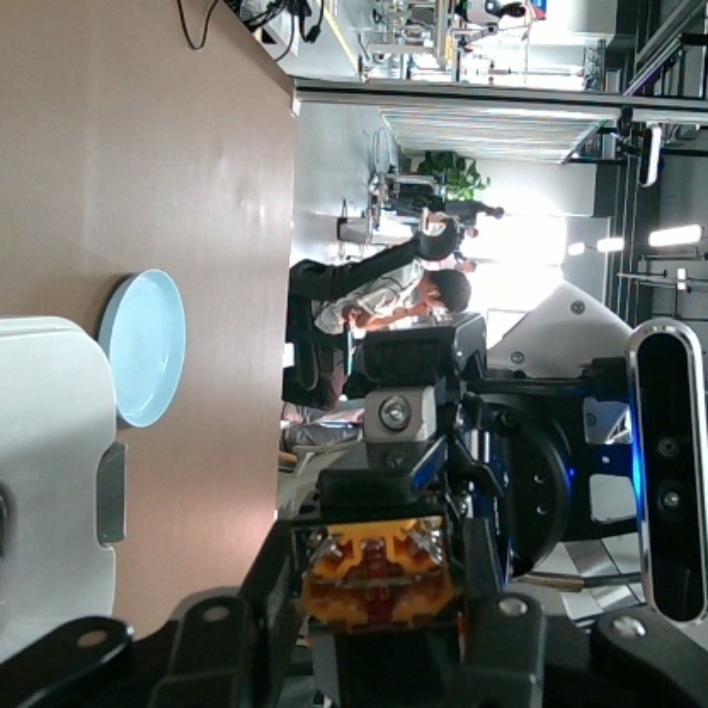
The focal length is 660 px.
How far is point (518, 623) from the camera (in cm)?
11.1
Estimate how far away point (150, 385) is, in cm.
81.1
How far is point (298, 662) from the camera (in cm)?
16.1
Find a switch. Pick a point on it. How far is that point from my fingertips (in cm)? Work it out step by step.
Where the fingertips would meet: pixel (382, 556), depth: about 16.4 cm
Switch: pixel (378, 572), depth: about 15.4 cm
Forward = object depth - fingertip depth = 15.4 - 16.4 = -1.0 cm
Right of the fingertips: about 0.0 cm
Down from the fingertips: about 0.0 cm
Total distance = sqrt(forward^2 + right^2 + down^2) = sqrt((-1.0)^2 + 0.0^2 + 0.0^2) = 1.0 cm
